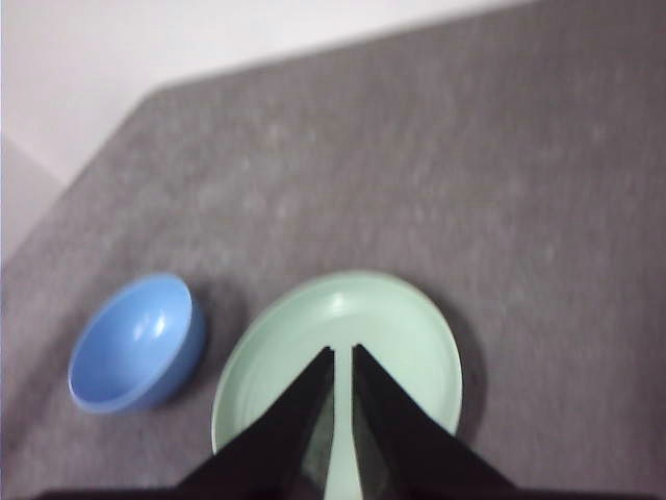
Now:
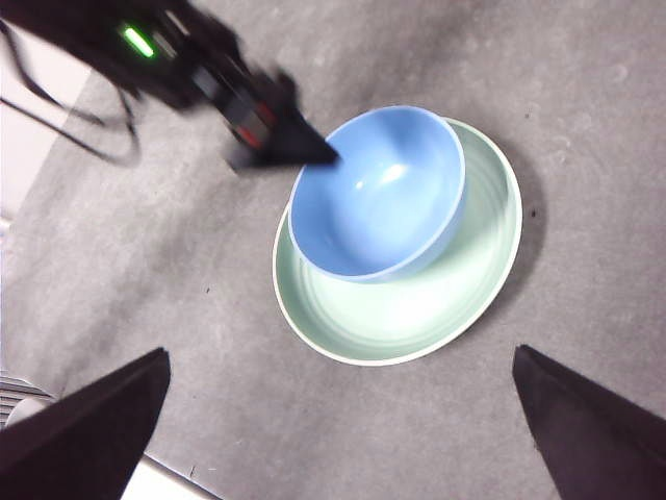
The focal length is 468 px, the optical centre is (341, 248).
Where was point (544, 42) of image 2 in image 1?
[481, 218]
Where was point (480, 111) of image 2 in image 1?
[425, 275]
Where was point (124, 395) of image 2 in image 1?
on the gripper
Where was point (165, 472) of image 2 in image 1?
out of view
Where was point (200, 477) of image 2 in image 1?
out of view
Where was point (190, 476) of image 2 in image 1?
out of view
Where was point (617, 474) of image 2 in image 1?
on the gripper
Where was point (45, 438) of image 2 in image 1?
on the gripper
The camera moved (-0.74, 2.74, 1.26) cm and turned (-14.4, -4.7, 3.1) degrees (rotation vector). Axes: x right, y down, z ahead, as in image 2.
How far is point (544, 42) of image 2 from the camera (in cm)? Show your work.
In image 1: (481, 218)
Lens distortion: small
With the camera's turn undone = (481, 218) rotated by (14.4, 4.7, -3.1) degrees = (527, 83)
Disparity in y = 83 - 42 = 41 px
Pixels from centre = 83 - 248 = -165 px
Depth = (focal length * move down - pixels from centre * move ahead) / disparity = (468 * 2.74 - (-165) * 1.26) / 41 = (1282.32 - (-207.9)) / 41 = 1490.22 / 41 = 36.3 cm
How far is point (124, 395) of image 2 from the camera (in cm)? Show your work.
In image 1: it moves with the camera, so can't triangulate
Depth ~ 10.1 cm
